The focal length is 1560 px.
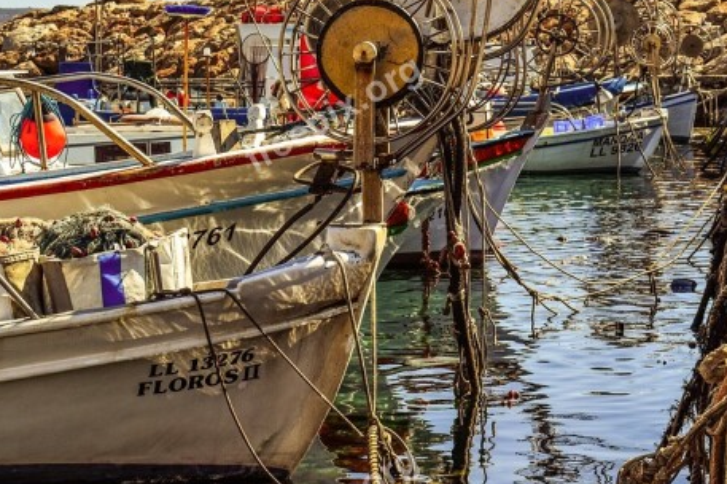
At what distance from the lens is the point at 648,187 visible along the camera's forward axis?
28.9m

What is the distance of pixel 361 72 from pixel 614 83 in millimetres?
25654

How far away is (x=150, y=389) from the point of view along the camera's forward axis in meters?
8.79

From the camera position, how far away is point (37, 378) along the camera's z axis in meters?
8.66

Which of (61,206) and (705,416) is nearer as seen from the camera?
(705,416)

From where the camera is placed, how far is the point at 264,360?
8910 mm

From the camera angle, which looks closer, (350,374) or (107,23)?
(350,374)

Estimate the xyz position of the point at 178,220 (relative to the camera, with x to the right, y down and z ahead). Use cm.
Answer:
(-141, -16, 1188)

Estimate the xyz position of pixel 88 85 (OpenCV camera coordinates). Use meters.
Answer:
(-5.05, -2.87, 28.44)

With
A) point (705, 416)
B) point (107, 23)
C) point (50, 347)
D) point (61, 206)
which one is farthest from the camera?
point (107, 23)

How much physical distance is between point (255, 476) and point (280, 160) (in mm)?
3513

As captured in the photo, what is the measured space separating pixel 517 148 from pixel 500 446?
8.46m

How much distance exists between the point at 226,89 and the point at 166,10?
6.80 m

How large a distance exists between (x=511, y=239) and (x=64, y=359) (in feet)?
44.3

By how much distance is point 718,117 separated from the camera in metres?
41.2

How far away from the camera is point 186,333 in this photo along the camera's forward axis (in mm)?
8647

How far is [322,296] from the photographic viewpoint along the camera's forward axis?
882 cm

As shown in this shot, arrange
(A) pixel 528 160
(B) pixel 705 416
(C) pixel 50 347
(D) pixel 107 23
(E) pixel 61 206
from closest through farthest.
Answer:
(B) pixel 705 416 → (C) pixel 50 347 → (E) pixel 61 206 → (A) pixel 528 160 → (D) pixel 107 23

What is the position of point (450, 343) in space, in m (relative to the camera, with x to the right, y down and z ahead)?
(0.79, 0.91, 14.12)

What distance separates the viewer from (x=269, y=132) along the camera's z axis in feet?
52.0

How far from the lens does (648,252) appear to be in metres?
19.9

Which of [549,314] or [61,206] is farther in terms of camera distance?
[549,314]

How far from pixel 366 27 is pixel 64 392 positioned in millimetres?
2662
